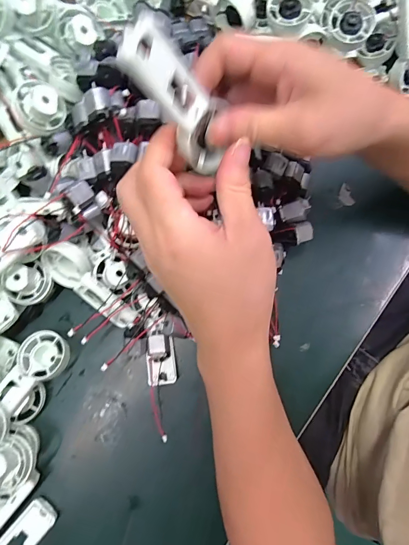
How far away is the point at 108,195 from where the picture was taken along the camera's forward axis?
296 millimetres

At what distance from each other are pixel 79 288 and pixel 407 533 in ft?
1.039

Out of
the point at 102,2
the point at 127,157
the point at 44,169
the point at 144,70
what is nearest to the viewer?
the point at 144,70

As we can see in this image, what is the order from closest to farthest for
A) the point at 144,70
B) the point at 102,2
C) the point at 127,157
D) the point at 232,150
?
the point at 144,70 → the point at 232,150 → the point at 127,157 → the point at 102,2

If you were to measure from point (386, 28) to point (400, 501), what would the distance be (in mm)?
439

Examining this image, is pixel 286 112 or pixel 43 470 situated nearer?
pixel 286 112

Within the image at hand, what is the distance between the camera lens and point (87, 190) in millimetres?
271

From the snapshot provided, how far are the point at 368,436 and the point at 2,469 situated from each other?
367mm

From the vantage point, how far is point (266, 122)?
20.5 centimetres

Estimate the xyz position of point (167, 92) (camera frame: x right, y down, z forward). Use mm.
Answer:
(-20, -96, 180)

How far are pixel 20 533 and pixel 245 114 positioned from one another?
1.210 feet

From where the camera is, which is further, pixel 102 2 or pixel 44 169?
pixel 102 2

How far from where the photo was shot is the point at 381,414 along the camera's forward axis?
37.9cm

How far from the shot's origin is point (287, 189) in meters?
0.321

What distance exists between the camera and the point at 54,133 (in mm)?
286

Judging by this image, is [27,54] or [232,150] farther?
[27,54]

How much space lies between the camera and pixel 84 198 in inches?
10.58

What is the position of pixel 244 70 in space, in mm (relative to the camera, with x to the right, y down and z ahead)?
(25, -125, 210)

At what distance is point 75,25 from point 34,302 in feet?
0.784

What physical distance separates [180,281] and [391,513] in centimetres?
25.8

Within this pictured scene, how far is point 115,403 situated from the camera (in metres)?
0.304

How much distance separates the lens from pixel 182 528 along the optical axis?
0.299m

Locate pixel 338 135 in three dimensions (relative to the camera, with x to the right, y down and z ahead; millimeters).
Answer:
(81, -83, 205)
